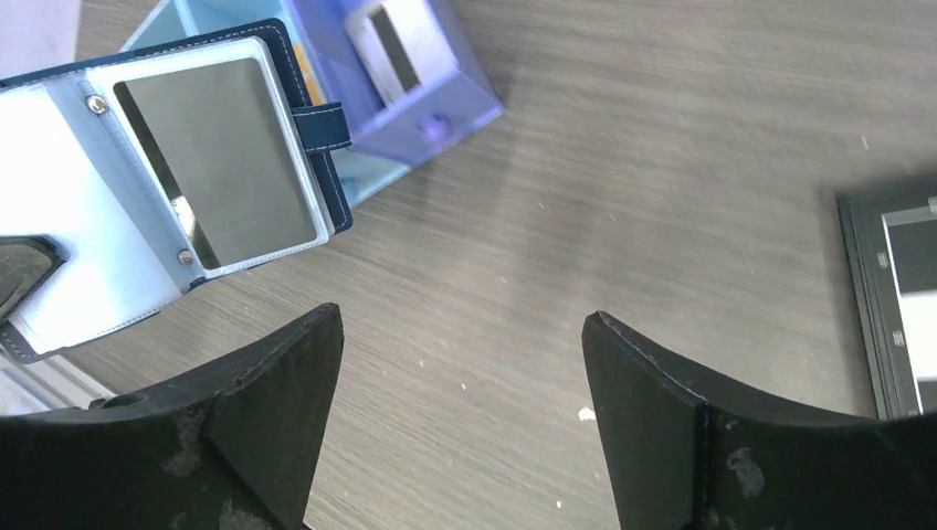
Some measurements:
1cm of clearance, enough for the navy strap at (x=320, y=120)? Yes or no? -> no
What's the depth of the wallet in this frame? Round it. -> 20cm
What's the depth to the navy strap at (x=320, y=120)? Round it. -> 21cm
